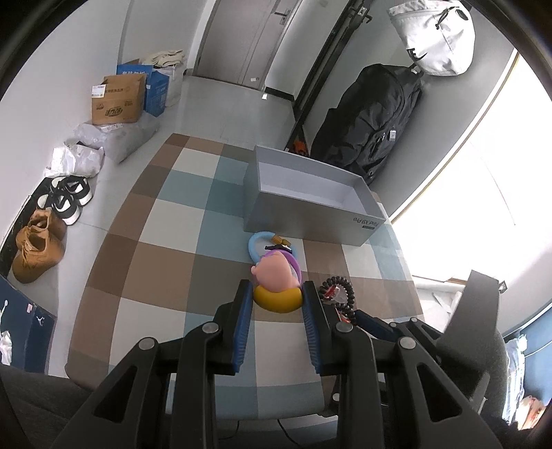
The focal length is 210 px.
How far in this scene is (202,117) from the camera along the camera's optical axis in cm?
121.7

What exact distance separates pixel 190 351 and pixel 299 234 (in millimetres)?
215

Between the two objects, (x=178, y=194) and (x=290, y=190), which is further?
(x=290, y=190)

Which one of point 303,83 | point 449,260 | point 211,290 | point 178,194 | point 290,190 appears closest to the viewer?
point 211,290

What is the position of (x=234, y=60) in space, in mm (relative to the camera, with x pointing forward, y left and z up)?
(1714, 448, 1911)

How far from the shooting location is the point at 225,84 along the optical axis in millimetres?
1857

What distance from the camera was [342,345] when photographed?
69 mm

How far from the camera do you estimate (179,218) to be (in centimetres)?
22.2

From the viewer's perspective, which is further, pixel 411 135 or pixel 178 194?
pixel 411 135

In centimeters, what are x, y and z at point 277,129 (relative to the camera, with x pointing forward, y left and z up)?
(146.0, -1.7, 80.2)

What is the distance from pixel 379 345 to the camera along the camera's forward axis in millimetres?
68

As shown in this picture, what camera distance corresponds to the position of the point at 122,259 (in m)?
0.17

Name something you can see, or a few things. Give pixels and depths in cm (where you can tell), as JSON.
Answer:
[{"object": "counter", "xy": [166, 276], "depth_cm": 17.8}, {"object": "purple ring", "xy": [293, 263]}, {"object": "blue ring", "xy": [257, 244]}, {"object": "grey box", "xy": [311, 214], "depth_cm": 23.6}]

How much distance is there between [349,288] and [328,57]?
209.6 centimetres

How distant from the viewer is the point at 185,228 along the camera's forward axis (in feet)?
0.71

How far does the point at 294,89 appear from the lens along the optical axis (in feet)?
6.63

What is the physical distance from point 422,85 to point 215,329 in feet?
2.33

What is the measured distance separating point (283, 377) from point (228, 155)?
12.62 inches
